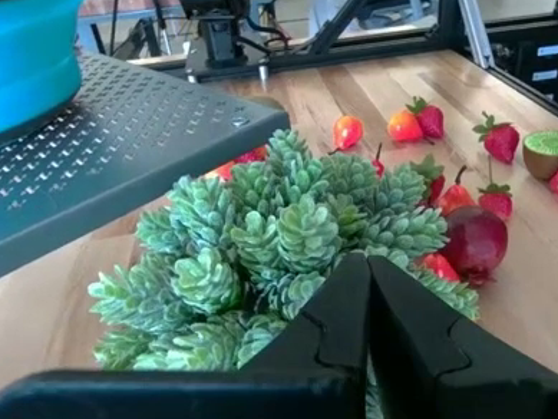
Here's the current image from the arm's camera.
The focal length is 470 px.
Checking: how far is the spot at 385,283 from my camera right now, in centimetres? Answer in JSON. Answer: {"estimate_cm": 8.7}
Quick one: the spot at 476,224 or the spot at 69,168, which is farther out from the camera? Answer in JSON. Answer: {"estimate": "spot at 476,224"}
Distance from the spot at 476,224 to the spot at 375,60, in centimetres? Answer in JSON. Answer: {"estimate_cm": 54.6}
What's the depth to the spot at 362,287, in centimetres? Answer in JSON. Answer: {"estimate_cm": 8.5}
How far into the scene is the spot at 375,60, counting from the camera, in centimetres? Answer in JSON. Answer: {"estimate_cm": 78.9}
How distant is the spot at 385,283 from the spot at 180,300, in centimetres? Answer in JSON. Answer: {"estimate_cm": 9.9}
Less than 32 cm between the lens and the spot at 257,329? Answer in JSON. Answer: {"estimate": true}
How far does the spot at 180,300 lie from the point of view of this shot, in centimetres? Answer in JSON. Answer: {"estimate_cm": 16.8}
